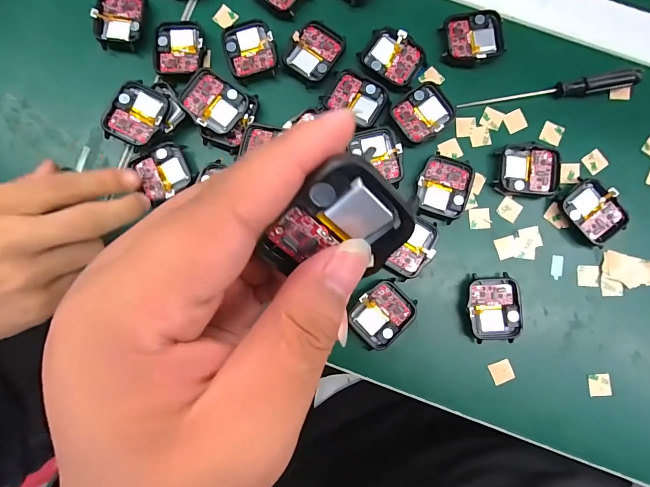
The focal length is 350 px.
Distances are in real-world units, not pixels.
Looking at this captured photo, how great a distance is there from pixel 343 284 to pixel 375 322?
15.4 centimetres

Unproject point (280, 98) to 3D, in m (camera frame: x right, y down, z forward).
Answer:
(-0.034, -0.113, 0.269)

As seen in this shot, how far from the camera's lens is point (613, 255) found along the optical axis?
9.97 inches

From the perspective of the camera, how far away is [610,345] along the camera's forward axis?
0.252 meters

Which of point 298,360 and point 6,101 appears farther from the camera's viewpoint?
point 6,101

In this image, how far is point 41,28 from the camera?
0.281 meters

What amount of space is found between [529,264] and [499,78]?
0.473 feet

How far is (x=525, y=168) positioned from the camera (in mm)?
257

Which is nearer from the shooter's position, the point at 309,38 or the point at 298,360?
the point at 298,360

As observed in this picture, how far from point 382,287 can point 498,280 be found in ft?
0.278

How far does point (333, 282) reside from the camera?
10.3 centimetres

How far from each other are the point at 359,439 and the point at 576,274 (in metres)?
0.227

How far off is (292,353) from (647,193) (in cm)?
31.0

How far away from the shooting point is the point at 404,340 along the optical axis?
26.0cm

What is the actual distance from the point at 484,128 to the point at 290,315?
0.240 metres

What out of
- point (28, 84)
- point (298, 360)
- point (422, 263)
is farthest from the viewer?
point (28, 84)

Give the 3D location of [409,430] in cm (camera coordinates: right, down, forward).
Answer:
(7.6, 16.6, 30.9)

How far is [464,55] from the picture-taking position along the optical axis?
26.1 cm

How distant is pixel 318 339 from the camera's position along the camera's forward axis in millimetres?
98

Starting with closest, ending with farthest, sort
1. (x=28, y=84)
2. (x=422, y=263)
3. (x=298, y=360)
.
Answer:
(x=298, y=360)
(x=422, y=263)
(x=28, y=84)

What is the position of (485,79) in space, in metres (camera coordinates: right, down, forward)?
(0.125, -0.127, 0.269)

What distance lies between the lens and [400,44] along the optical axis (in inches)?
10.33
